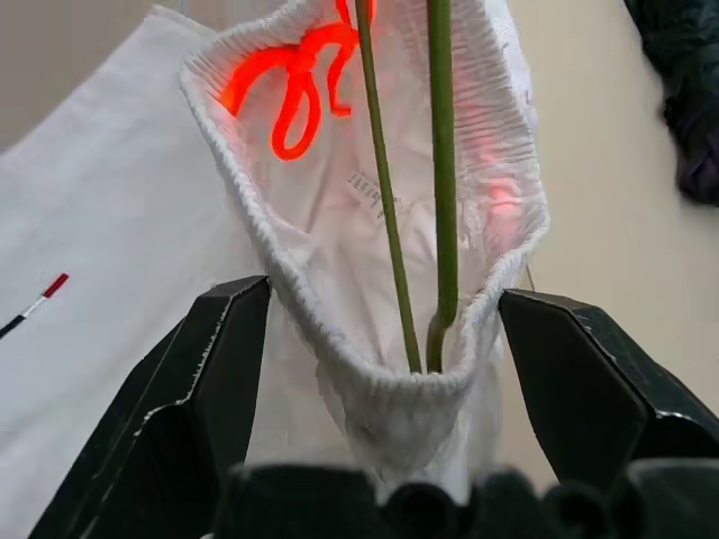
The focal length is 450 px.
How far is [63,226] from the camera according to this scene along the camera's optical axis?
7.92 inches

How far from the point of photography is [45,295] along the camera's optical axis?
0.620ft

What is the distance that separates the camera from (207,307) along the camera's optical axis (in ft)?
0.246

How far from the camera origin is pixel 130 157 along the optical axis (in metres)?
0.222

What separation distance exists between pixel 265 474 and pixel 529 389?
0.055m

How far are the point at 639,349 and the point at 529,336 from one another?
0.067 feet

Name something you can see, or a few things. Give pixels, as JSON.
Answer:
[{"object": "wire hanger", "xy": [439, 168]}]

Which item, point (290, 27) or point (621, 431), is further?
point (290, 27)

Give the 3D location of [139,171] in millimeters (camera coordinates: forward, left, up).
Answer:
(222, 108, 47)

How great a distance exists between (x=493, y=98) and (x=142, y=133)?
187 mm

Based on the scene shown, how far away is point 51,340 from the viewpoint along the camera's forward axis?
0.604 ft

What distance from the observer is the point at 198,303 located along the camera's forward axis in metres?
0.076

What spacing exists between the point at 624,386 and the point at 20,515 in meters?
0.201

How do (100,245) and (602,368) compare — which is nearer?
(602,368)

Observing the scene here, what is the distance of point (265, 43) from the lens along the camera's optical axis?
10.4 centimetres

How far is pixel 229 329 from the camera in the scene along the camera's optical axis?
72 mm

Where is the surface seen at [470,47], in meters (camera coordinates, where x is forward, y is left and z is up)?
(0.112, -0.029, 0.055)

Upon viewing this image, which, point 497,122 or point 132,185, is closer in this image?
point 497,122
